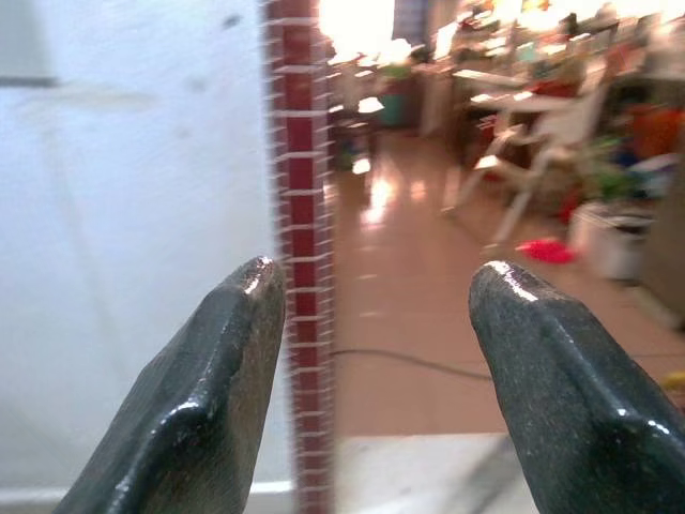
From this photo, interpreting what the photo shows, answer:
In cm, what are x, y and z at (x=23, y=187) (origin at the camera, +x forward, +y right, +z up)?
(58.3, -43.1, 8.4)

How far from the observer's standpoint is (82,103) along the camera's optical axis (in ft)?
1.770

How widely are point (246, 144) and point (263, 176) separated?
47 millimetres

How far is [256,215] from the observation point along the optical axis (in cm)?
60.3

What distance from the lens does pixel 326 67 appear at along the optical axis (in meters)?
0.510

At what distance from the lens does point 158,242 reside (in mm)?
619

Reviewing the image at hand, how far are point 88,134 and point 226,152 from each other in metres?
0.176

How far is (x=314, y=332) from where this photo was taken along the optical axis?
26.05 inches

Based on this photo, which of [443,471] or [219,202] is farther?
[443,471]

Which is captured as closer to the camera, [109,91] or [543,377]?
[543,377]

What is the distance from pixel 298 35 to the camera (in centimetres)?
49.7

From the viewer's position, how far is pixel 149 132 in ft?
1.826

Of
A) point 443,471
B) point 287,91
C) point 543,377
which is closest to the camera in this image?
point 543,377

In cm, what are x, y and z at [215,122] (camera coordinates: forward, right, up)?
(55.2, -16.2, 16.3)

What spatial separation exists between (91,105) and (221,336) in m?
0.593

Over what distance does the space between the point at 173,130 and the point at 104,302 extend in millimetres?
294

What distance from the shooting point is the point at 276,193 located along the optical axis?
582mm

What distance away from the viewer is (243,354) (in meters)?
0.066

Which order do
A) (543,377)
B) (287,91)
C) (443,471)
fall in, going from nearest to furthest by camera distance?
(543,377), (287,91), (443,471)

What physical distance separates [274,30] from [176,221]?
0.284 m

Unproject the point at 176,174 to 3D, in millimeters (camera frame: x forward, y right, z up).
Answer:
(579, -223, 102)

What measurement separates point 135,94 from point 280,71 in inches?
7.36
